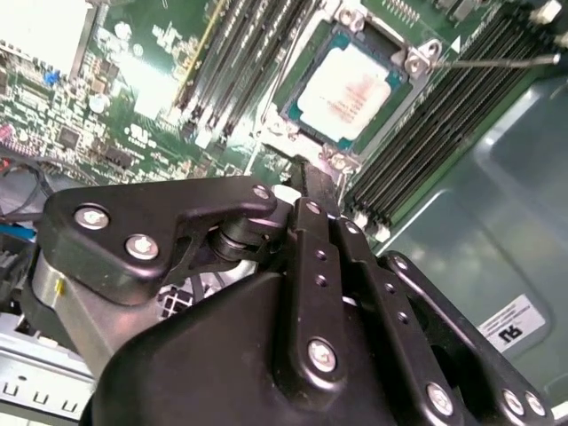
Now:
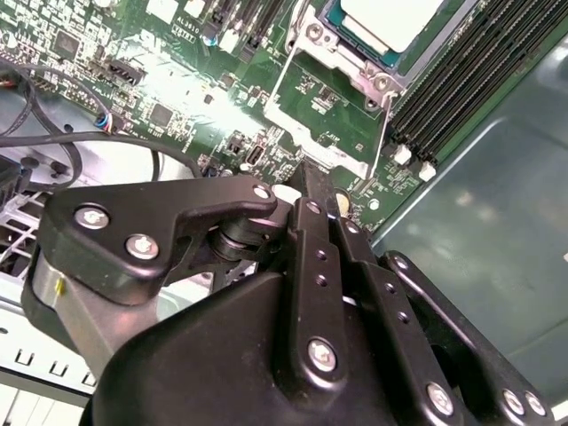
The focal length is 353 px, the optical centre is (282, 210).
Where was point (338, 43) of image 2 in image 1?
[298, 133]
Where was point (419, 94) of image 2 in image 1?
[372, 169]
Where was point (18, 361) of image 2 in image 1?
[35, 400]
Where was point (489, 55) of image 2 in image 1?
[431, 138]
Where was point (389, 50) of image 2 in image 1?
[342, 138]
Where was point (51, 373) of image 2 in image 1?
[63, 409]
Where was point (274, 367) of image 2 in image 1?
on the gripper
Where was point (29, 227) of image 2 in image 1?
hidden
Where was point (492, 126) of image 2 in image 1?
[439, 194]
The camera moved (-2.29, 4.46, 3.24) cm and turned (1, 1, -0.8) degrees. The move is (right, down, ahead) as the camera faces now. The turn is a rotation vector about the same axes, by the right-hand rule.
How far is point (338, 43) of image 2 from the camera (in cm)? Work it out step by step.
In image 1: (298, 133)
Lens distortion: small
Without the rotation = (298, 133) rotated by (-1, -1, 0.8) degrees = (293, 140)
Shift in y = 140 - 43 = 97 px
Pixels from centre = 140 - 210 = -70 px
Depth = (focal length * move down - pixels from centre * move ahead) / shift = (353 * 4.46 - (-70) * 3.24) / 97 = (1574.38 - (-226.8)) / 97 = 1801.18 / 97 = 18.6 cm
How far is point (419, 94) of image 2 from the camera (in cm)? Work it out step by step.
In image 1: (372, 169)
Lens distortion: small
Without the rotation = (372, 169) rotated by (-1, -1, 0.8) degrees = (366, 177)
Shift in y = 177 - 94 = 83 px
Pixels from centre = 177 - 210 = -33 px
Depth = (focal length * move down - pixels from centre * move ahead) / shift = (353 * 4.46 - (-33) * 3.24) / 83 = (1574.38 - (-106.92)) / 83 = 1681.3 / 83 = 20.3 cm
